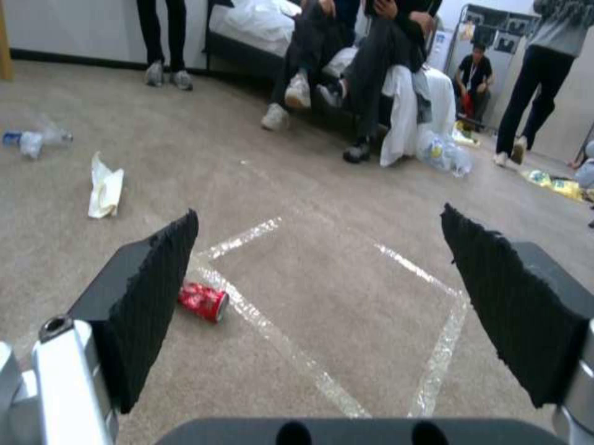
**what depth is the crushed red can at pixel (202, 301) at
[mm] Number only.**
677

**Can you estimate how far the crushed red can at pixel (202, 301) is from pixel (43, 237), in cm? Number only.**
47

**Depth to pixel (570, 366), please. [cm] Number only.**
7

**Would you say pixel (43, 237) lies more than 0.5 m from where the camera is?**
Yes.

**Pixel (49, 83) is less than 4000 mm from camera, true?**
Yes.

